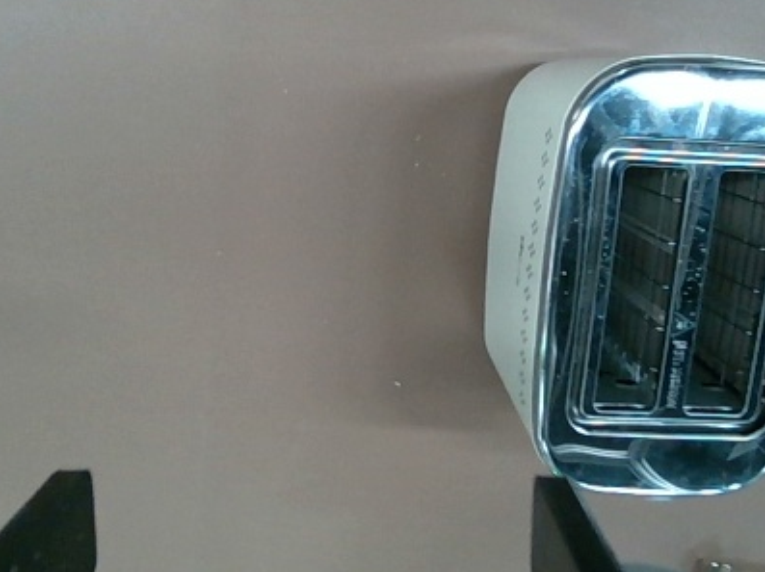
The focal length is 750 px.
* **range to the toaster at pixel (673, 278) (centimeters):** 40.8
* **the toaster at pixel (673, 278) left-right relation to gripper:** right
